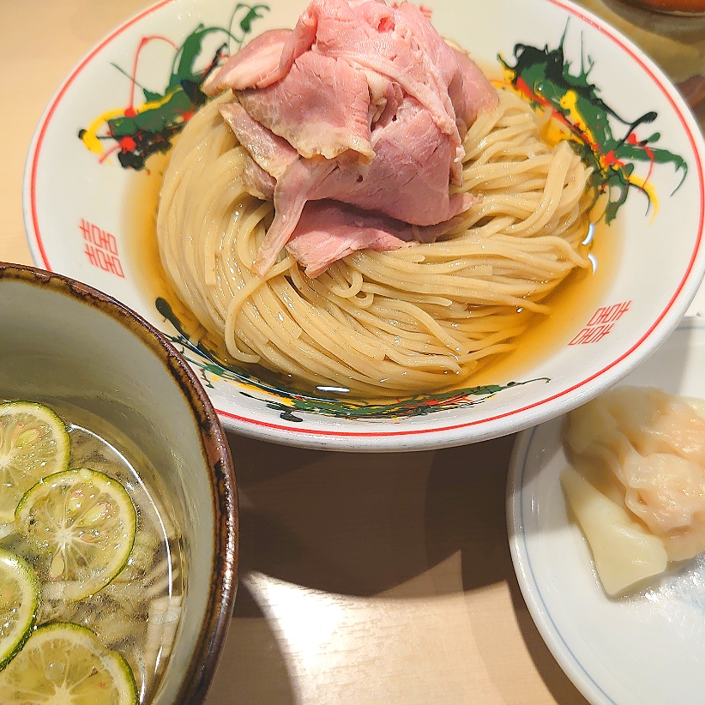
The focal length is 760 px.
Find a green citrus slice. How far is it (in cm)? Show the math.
Pixel: (75, 532)
Edge pixels: (69, 599), (83, 469)
Size in the image = √((83 - 69)² + (599 - 469)²) = 131 px
Actual size ≈ 3.5 cm
Distance from the camera = focal length · actual size / size in the image = 760 · 3.5 / 131 = 20.3 cm
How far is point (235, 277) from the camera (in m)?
0.291
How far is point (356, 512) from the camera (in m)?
0.287
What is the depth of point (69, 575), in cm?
19.8
